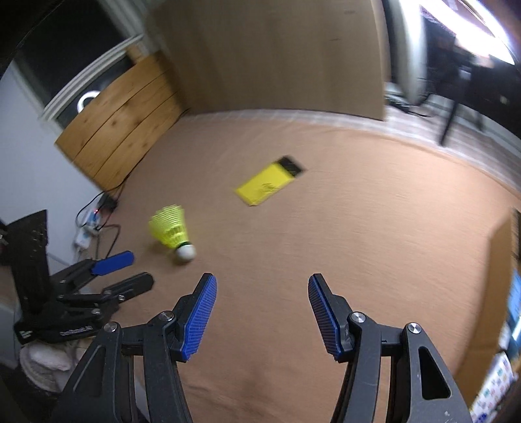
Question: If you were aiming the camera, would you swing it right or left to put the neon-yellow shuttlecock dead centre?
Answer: left

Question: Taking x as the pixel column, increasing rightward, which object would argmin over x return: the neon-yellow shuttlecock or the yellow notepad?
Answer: the neon-yellow shuttlecock

